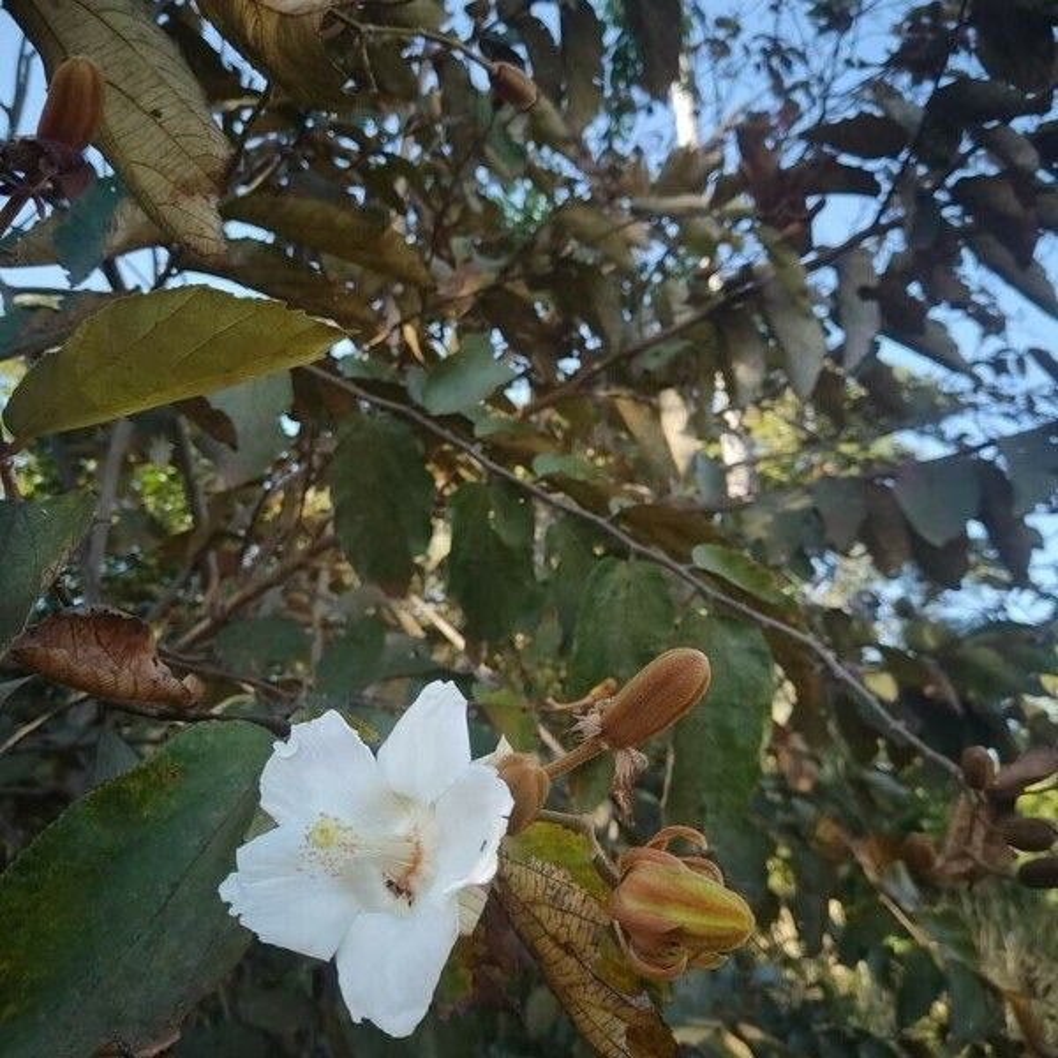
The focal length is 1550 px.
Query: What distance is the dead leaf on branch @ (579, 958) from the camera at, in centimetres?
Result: Roughly 32.7 centimetres from the viewpoint.
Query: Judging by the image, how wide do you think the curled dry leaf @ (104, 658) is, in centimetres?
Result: Looks like 1.9 centimetres.
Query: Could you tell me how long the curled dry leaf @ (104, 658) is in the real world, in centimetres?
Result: Approximately 4.1 centimetres.
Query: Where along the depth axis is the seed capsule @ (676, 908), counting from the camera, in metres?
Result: Somewhere near 0.318 metres.
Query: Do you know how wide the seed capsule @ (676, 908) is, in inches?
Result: 1.0 inches or so.
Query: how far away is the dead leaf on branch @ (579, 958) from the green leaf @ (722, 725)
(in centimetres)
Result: Around 15.9 centimetres, point to point.
